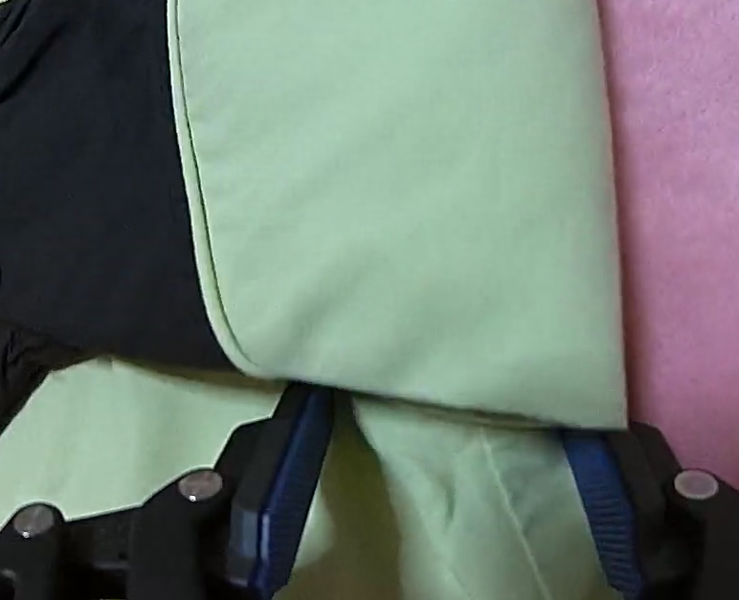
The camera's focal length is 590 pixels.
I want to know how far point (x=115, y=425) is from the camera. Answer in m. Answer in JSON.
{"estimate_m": 0.160}
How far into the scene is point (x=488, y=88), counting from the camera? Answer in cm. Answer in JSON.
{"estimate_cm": 11.0}
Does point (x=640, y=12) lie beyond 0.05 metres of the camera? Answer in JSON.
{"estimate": true}
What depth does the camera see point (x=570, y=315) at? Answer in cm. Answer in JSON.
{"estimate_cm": 9.8}
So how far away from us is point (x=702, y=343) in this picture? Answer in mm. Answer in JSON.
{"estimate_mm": 108}
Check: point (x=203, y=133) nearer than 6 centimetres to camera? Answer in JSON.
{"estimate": false}
